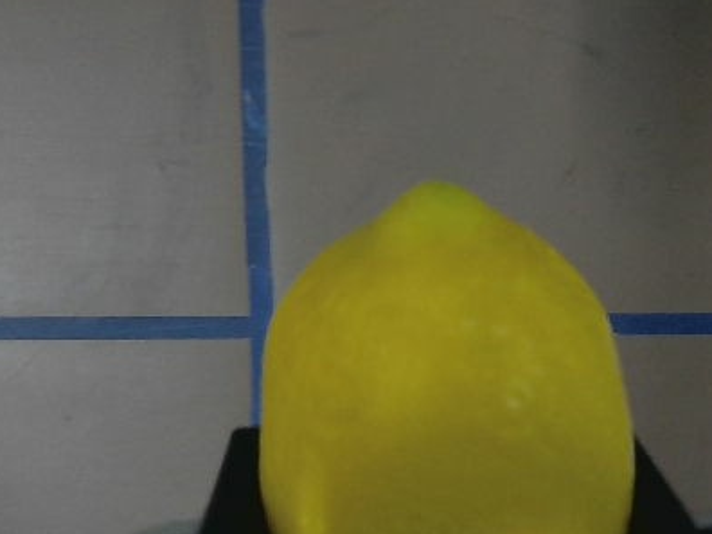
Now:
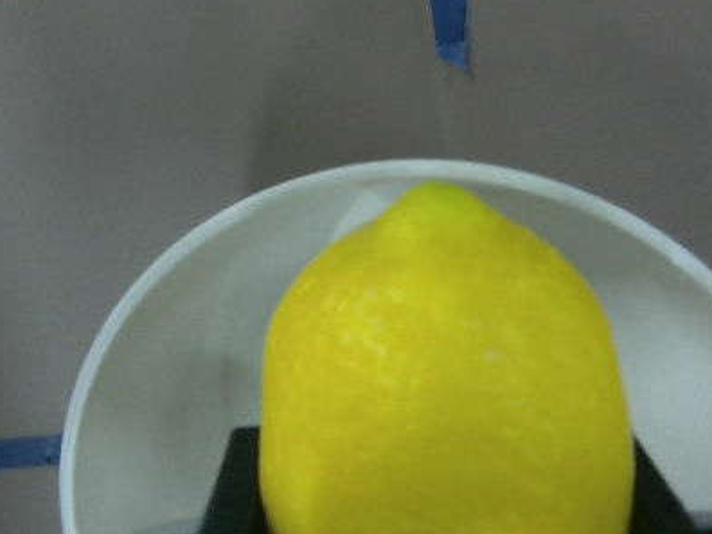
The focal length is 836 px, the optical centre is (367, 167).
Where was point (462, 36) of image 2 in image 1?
out of view
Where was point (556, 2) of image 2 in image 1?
out of view
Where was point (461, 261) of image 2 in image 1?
moved
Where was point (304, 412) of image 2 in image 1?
moved
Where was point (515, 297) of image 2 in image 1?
moved
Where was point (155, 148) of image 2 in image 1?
out of view
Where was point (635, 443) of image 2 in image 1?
on the gripper
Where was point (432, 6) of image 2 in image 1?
out of view
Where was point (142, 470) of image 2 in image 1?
out of view
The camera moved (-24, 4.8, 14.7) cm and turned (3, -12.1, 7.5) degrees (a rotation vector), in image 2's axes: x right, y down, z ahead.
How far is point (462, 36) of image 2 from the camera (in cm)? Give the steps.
Match in image 1: out of view, so can't triangulate
Depth ~ 21.5 cm
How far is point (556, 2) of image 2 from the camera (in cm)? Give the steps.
Match in image 1: out of view, so can't triangulate
Depth ~ 21.0 cm
